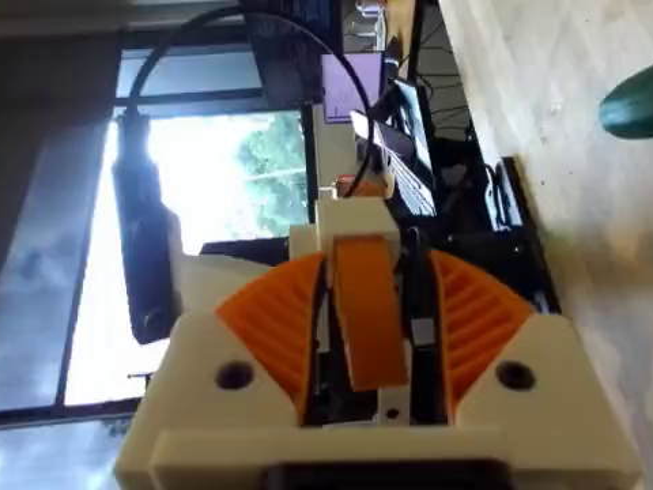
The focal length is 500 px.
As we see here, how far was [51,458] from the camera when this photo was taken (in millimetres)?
2236

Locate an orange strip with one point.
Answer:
[369, 320]

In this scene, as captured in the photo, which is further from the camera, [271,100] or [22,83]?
[22,83]

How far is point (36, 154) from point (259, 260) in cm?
298.1

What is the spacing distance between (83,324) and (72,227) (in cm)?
52.1

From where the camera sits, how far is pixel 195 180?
3094 millimetres

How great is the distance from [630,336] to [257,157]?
9.754ft

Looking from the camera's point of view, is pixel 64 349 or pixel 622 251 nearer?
pixel 622 251

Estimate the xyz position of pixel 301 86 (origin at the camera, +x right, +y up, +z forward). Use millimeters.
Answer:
(-104, 669, 2101)

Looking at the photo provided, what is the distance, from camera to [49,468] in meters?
2.22

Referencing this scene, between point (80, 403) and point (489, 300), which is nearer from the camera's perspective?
point (489, 300)

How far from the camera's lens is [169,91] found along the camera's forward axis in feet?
10.50

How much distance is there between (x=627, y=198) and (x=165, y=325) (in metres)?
0.30

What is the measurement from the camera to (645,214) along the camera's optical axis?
26.7 centimetres

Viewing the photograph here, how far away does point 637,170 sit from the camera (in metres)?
0.27

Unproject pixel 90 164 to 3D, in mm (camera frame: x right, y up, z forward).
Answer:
(-1290, 446, 2820)

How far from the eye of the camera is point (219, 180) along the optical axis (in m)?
3.09

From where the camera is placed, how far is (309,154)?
309.0 centimetres
